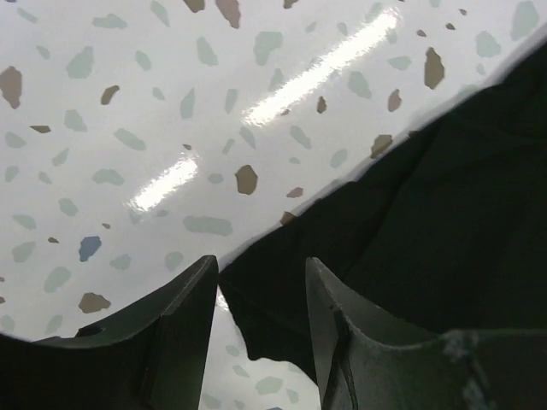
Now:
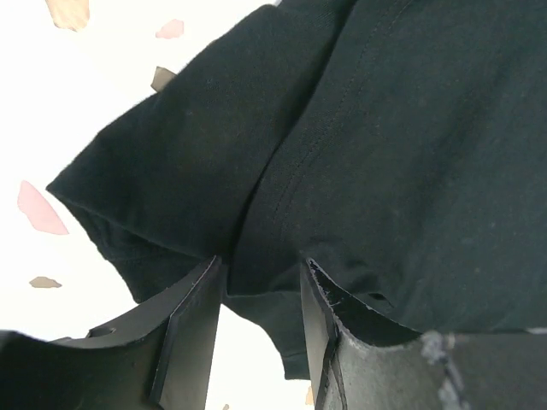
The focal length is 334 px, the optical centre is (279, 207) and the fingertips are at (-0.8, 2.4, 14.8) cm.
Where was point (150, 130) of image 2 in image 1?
[279, 247]
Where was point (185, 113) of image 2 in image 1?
[301, 239]
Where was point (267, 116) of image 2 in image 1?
[347, 243]
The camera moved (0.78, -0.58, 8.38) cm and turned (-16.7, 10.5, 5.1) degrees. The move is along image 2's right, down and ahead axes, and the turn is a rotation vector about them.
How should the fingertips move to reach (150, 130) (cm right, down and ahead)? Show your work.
Match in image 1: (279, 247)
Lens distortion: small
Corrected for the turn = (279, 247) rotated by (16.7, -10.5, -5.1) degrees = (216, 151)
Shift in x = 216 − 150 = 66 px
Pixels from centre = 216 − 279 = -63 px
Depth = (focal length × move right − pixels from centre × move ahead) / shift = (334 × 0.78 − (-63) × 8.38) / 66 = (260.52 − (-527.94)) / 66 = 788.46 / 66 = 11.9 cm
Right of the camera = (x − centre x) × depth / focal length = (150 − 279) × 11.9 / 334 = -4.6 cm
Down from the camera = (y − centre y) × depth / focal length = (130 − 207) × 11.9 / 334 = -2.7 cm
From the fingertips = (right, down, depth) − fingertips = (-4.6, -2.7, 11.9) − (-0.8, 2.4, 14.8) = (-3.8, -5.1, -2.9) cm
Is that point where the fingertips would close? no
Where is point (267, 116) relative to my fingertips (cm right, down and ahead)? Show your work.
Match in image 1: (347, 243)
Lens distortion: small
Corrected for the turn = (347, 243) rotated by (16.7, -10.5, -5.1) degrees = (284, 141)
Shift in y = 141 − 116 = 25 px
Pixels from centre = 141 − 207 = -66 px
Depth = (focal length × move down − pixels from centre × move ahead) / shift = (334 × (-0.58) − (-66) × 8.38) / 25 = (-193.72 − (-553.08)) / 25 = 359.36 / 25 = 14.4 cm
Right of the camera = (x − centre x) × depth / focal length = (267 − 279) × 14.4 / 334 = -0.5 cm
Down from the camera = (y − centre y) × depth / focal length = (116 − 207) × 14.4 / 334 = -3.9 cm
From the fingertips = (right, down, depth) − fingertips = (-0.5, -3.9, 14.4) − (-0.8, 2.4, 14.8) = (0.3, -6.3, -0.4) cm
Is that point where the fingertips would close? no
